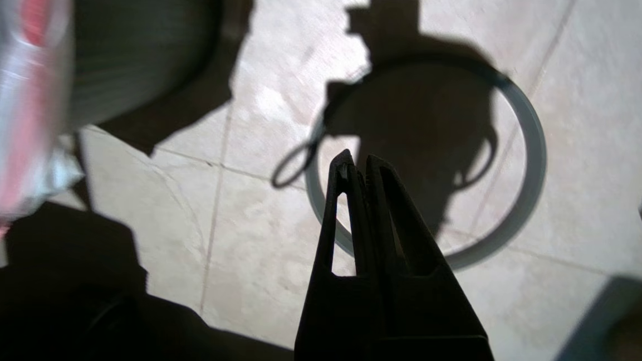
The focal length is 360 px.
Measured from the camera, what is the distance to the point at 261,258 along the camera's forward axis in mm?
479

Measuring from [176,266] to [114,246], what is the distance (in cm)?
8.9

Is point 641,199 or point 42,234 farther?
point 42,234

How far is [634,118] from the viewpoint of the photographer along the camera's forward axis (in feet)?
1.156

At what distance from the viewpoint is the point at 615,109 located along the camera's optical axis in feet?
1.153

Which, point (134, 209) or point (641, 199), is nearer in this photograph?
point (641, 199)

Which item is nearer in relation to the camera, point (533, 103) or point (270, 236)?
point (533, 103)

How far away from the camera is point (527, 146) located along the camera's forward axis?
0.375m

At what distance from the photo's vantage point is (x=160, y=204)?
0.464m

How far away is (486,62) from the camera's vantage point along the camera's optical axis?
0.350 metres

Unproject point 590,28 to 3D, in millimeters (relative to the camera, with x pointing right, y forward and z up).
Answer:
(254, 326, 143)

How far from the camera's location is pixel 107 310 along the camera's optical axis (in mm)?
472

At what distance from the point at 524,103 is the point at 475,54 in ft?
0.236

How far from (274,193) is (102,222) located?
0.244 meters

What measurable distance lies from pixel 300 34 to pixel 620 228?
42.3 centimetres

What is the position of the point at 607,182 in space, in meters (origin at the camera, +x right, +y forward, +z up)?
(0.316, 0.382, -0.002)

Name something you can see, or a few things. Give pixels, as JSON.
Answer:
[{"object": "grey hoop", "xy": [532, 161]}]

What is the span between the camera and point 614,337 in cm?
43.0
